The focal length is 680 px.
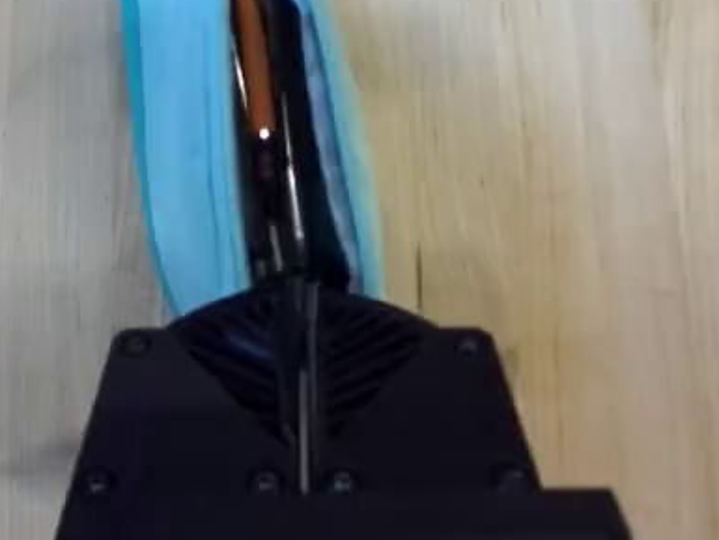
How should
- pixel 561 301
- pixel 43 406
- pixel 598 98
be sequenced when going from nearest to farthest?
1. pixel 43 406
2. pixel 561 301
3. pixel 598 98

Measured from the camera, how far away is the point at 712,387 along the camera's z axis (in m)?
0.348

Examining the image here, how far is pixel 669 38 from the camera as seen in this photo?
375 mm

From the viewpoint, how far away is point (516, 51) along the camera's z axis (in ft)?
1.141

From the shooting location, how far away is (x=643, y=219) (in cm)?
35.2

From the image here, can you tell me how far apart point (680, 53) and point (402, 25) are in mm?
155

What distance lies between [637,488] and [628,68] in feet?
0.682

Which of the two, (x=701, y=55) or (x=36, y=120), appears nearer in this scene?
(x=36, y=120)

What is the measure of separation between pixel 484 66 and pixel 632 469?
0.202 m

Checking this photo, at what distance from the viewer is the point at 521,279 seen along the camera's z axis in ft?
1.080

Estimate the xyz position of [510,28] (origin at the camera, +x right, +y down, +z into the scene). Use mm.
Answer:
(76, -122, 349)

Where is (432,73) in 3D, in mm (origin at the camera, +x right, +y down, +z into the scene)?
(35, -96, 333)

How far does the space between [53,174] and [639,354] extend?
0.280m

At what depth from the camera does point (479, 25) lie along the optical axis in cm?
34.4

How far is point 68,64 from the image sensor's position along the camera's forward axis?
28.6cm

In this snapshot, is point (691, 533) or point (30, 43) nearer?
point (30, 43)

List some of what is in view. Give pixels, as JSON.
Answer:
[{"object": "pouch", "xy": [236, 120]}]

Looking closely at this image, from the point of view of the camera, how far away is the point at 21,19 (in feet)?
0.929
